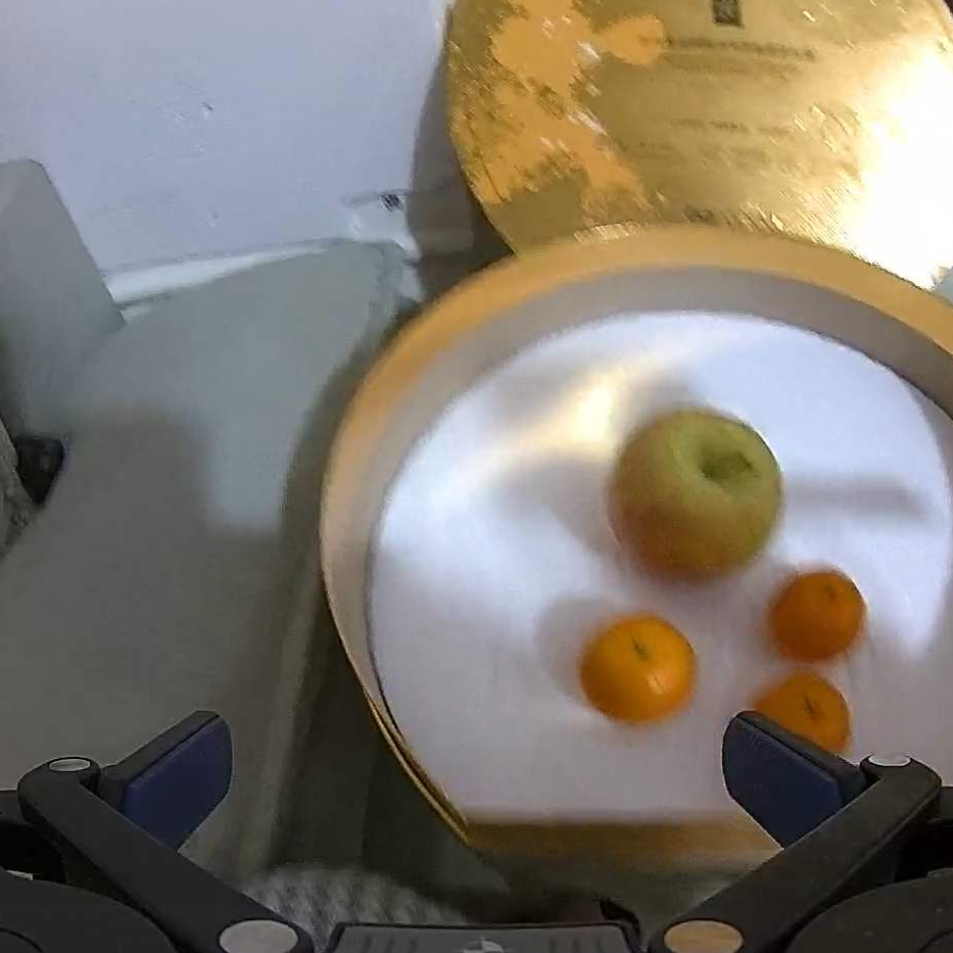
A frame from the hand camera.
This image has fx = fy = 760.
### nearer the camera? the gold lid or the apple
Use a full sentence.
Checking the gold lid against the apple, the one with less depth is the apple.

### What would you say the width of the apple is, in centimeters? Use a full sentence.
Measured across, the apple comes to 7.4 centimetres.

